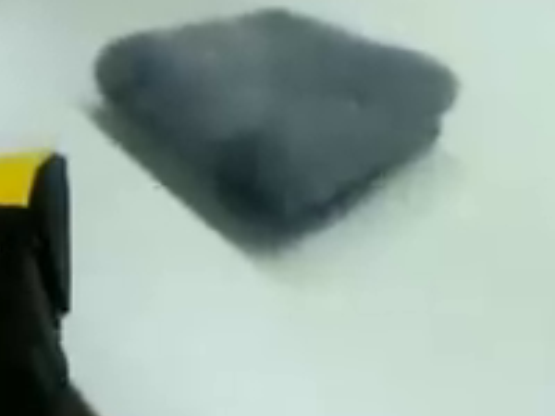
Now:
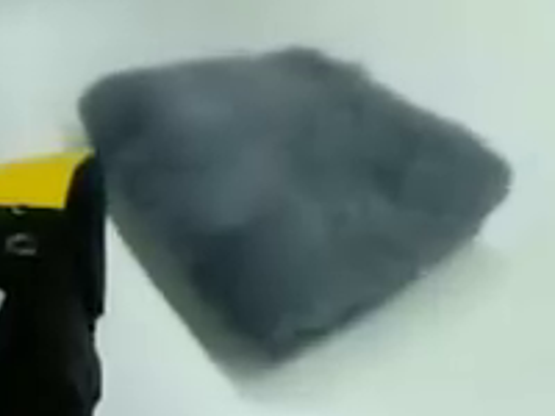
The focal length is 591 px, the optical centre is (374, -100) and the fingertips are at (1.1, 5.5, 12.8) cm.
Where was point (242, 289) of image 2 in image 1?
[255, 174]
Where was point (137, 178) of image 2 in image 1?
[151, 112]
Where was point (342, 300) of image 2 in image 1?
[336, 180]
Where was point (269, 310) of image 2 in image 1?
[276, 190]
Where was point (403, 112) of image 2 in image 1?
[364, 47]
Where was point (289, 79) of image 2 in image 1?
[265, 31]
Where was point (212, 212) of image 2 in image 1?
[218, 125]
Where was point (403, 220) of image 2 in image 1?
[375, 122]
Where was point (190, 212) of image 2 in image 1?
[200, 127]
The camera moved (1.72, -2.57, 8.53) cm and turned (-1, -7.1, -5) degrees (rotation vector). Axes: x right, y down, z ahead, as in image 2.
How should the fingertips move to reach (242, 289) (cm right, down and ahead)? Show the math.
In image 1: (255, 174)
Lens distortion: too large to triangulate
Depth ~ 20.2 cm
Right of the camera ~ -5.5 cm
Down from the camera ~ 16.2 cm
Offset = (right, down, depth) - fingertips = (-5.5, 16.2, 20.2) - (1.1, 5.5, 12.8) = (-6.6, 10.7, 7.4) cm
Between the fingers? no
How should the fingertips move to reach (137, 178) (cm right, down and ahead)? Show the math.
In image 1: (151, 112)
Lens distortion: too large to triangulate
Depth ~ 25.1 cm
Right of the camera ~ -11.7 cm
Down from the camera ~ 13.7 cm
Offset = (right, down, depth) - fingertips = (-11.7, 13.7, 25.1) - (1.1, 5.5, 12.8) = (-12.8, 8.2, 12.3) cm
Between the fingers? no
